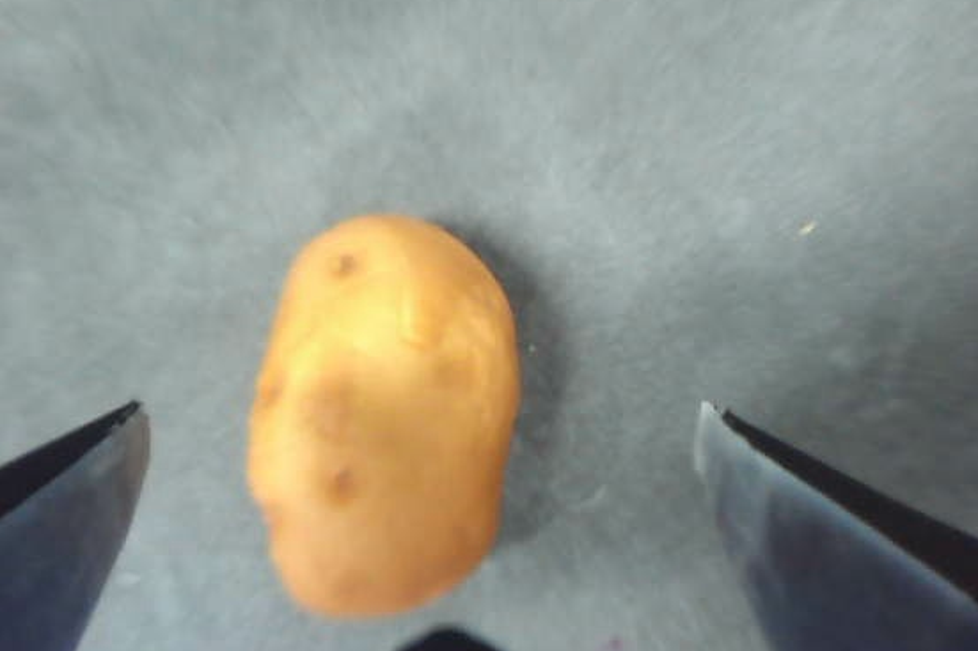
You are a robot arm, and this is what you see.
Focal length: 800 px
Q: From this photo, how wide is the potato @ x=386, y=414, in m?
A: about 0.061 m
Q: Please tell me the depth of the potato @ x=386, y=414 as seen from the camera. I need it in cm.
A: about 17.3 cm
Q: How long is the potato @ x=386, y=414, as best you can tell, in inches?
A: about 3.7 in
